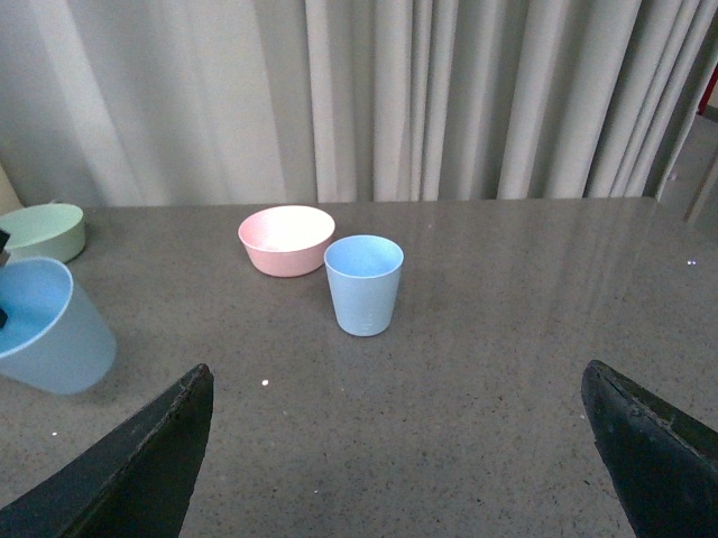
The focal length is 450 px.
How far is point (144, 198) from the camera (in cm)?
72.5
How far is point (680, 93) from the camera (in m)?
0.622
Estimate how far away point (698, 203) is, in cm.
73.2
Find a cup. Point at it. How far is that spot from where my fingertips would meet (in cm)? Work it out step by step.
Where the fingertips would meet: pixel (394, 374), depth ~ 10.0 cm
Cup: pixel (362, 263), depth ~ 47.4 cm
Ahead = object depth - fingertip depth = 47.4 - 10.0 = 37.4 cm
Right of the fingertips ~ -0.4 cm
Down from the fingertips ~ -3.4 cm
Straight-line distance = sqrt(ahead**2 + right**2 + down**2) = sqrt(37.4**2 + (-0.4)**2 + (-3.4)**2) = 37.6 cm
